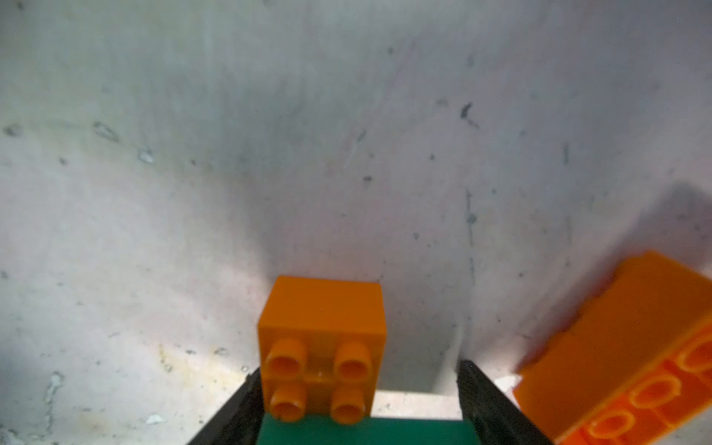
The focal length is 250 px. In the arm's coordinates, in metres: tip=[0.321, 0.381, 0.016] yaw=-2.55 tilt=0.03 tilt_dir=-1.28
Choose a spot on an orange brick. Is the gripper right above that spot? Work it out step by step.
Orange brick: at (323, 308)
Where the gripper would land: (361, 367)
Gap right in the image ≈ -0.010 m
Gap up in the image ≈ 0.039 m
Image right, in the arm's axes = (cos(yaw), sin(yaw)) = (cos(-2.55), sin(-2.55)) = (-0.830, -0.558)
Image up, in the arm's axes = (-sin(yaw), cos(yaw)) = (0.558, -0.830)
Move = gap right · image right + gap up · image up = -0.010 · (-0.830, -0.558) + 0.039 · (0.558, -0.830) = (0.030, -0.027) m
Goal = tip + move = (0.321, 0.381) + (0.030, -0.027) = (0.351, 0.354) m
Length of the move = √(0.030² + (-0.027)²) = 0.040 m
Lined up (within 0.02 m)? 0.040 ≥ 0.02, so no
